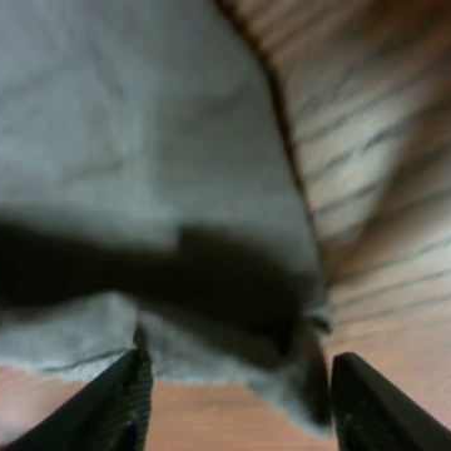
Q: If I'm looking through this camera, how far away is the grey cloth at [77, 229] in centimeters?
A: Around 10.2 cm.
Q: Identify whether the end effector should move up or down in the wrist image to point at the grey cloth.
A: Go up to aim at the grey cloth.
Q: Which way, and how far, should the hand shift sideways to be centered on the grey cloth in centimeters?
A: Estimate: 4.1 cm left.
